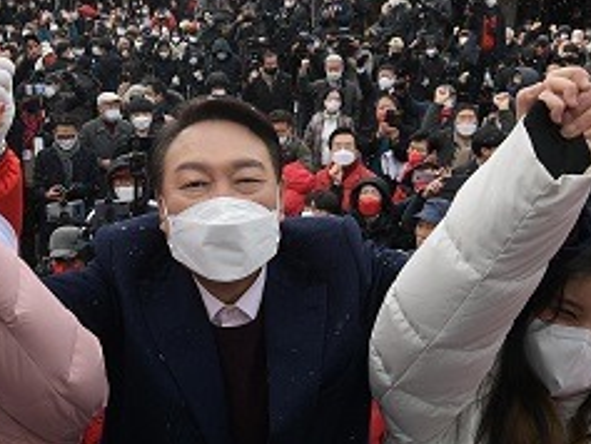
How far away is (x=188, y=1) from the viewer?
29687mm

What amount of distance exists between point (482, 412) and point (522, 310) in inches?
8.9

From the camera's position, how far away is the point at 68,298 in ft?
5.17

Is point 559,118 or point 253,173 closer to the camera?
point 559,118

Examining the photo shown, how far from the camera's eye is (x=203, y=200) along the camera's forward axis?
155 centimetres

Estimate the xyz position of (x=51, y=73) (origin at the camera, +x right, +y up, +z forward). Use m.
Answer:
(-3.29, 1.99, 11.33)

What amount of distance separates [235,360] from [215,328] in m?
0.07

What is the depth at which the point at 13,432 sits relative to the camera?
1.39 m

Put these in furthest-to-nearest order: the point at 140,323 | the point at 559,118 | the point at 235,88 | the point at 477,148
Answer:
the point at 235,88
the point at 477,148
the point at 140,323
the point at 559,118

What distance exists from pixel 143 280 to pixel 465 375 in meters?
0.60

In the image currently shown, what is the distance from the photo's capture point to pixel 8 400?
1.30 m

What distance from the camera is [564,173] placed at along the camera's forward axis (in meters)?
1.31

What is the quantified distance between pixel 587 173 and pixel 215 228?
602mm

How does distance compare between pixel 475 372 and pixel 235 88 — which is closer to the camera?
pixel 475 372

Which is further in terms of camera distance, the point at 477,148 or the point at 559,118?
the point at 477,148

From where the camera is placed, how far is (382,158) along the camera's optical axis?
24.7 feet

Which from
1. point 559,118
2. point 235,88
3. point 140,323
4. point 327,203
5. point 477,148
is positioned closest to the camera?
point 559,118

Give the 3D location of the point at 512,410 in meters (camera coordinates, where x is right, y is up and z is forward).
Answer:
(0.40, -0.35, 1.64)

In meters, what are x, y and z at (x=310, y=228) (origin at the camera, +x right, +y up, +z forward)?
(0.02, -0.01, 1.68)

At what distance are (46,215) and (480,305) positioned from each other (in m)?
5.06

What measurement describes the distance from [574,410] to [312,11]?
1637cm

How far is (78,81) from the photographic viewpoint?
9.64m

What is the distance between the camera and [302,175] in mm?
5576
